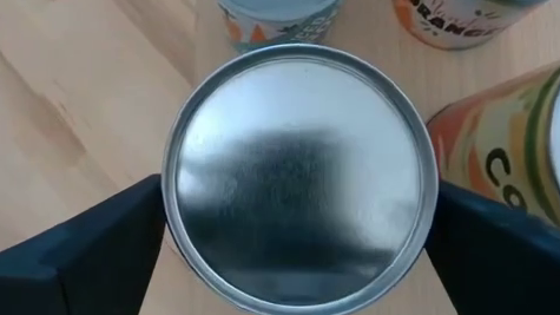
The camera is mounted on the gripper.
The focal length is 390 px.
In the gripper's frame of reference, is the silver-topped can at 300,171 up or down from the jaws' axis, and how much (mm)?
Up: 10 mm.
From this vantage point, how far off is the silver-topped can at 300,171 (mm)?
97 mm.
